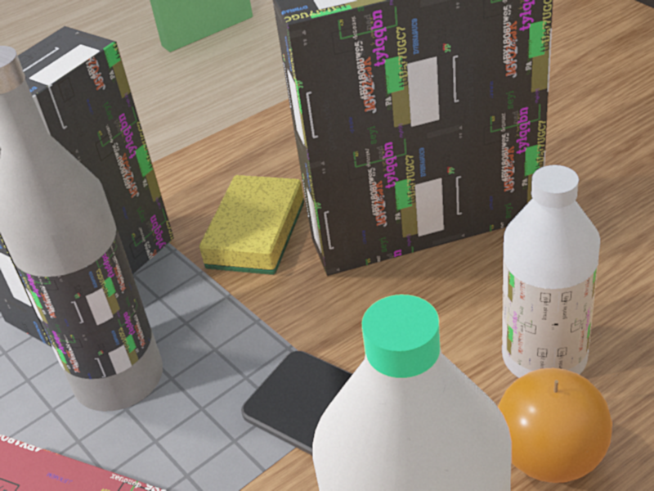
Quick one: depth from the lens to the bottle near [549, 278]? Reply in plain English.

65 centimeters or so.

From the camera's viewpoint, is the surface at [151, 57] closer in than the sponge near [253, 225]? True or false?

False.

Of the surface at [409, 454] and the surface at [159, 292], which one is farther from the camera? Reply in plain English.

I think the surface at [159, 292].

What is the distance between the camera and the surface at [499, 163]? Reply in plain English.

81 centimeters or so.

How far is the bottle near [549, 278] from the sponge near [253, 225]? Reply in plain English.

~31 centimeters

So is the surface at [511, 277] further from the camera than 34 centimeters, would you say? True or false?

True.

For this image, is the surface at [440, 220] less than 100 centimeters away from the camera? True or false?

True.

